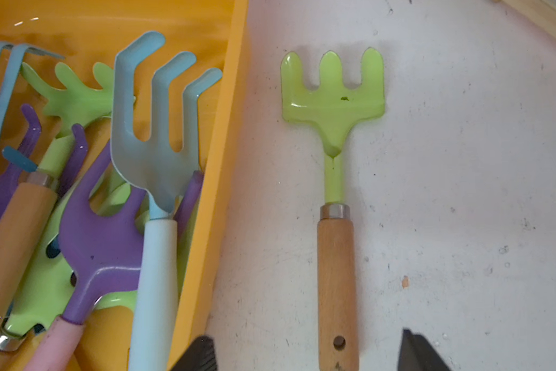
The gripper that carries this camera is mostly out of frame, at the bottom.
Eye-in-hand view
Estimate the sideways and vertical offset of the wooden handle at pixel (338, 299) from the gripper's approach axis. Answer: right 13 millimeters; down 74 millimeters
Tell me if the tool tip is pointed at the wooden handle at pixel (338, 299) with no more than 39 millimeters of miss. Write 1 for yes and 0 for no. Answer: 0
